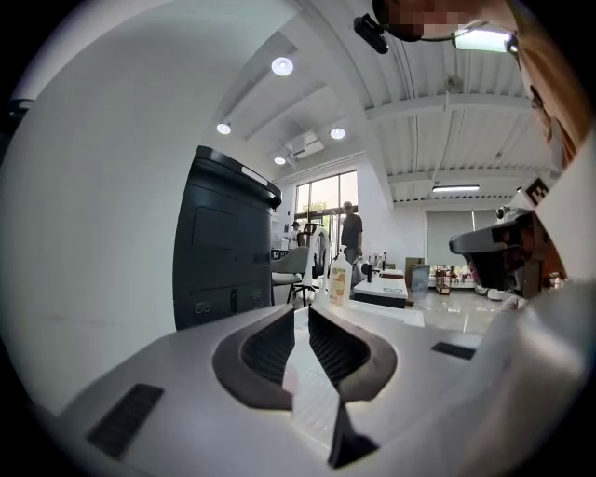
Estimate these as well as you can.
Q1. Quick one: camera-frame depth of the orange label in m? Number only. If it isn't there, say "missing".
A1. 0.62

